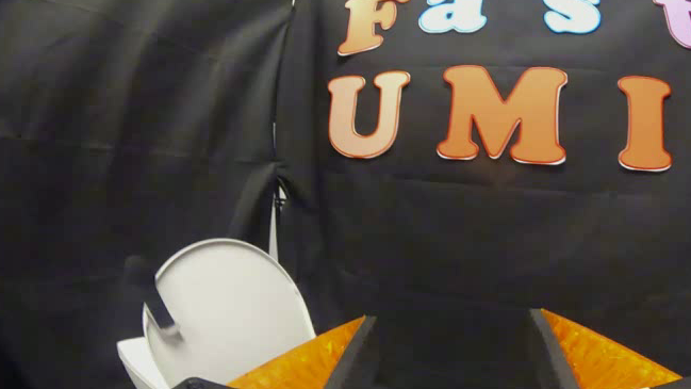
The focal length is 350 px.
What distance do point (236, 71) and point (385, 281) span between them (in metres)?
1.039

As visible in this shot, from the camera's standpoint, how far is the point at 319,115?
134.1cm

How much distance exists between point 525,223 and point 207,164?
3.517 feet

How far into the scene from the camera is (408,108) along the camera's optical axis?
1086 mm

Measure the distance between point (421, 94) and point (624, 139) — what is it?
0.647 m

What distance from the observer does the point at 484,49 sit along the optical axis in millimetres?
939

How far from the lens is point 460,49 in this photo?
38.77 inches

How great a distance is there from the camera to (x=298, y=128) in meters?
1.388

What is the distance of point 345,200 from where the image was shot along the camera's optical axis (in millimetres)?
1279

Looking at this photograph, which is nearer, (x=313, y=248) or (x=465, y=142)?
(x=465, y=142)

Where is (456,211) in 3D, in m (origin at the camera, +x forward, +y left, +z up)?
(0.995, -0.325, -0.060)

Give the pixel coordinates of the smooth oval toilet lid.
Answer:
(230, 308)

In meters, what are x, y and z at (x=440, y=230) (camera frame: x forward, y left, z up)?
(1.029, -0.284, -0.128)

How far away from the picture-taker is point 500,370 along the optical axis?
928 mm

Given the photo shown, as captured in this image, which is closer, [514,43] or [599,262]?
[599,262]

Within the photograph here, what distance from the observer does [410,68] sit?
3.553 feet

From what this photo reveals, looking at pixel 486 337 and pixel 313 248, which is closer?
pixel 486 337

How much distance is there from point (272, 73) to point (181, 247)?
857mm
